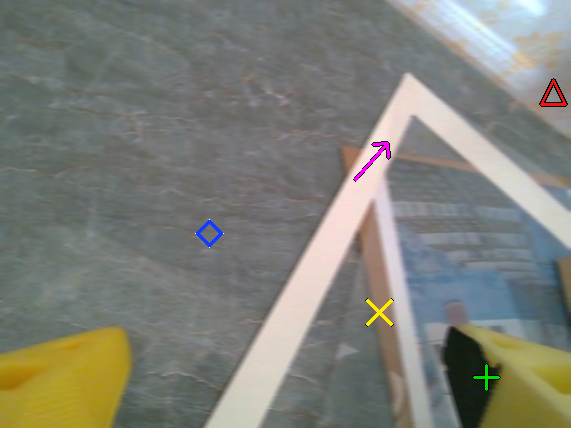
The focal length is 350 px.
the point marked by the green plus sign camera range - 7 centimetres
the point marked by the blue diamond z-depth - 21 centimetres
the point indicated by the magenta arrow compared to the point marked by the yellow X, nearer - the point marked by the yellow X
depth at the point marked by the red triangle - 44 centimetres
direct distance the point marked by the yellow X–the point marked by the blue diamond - 12 centimetres
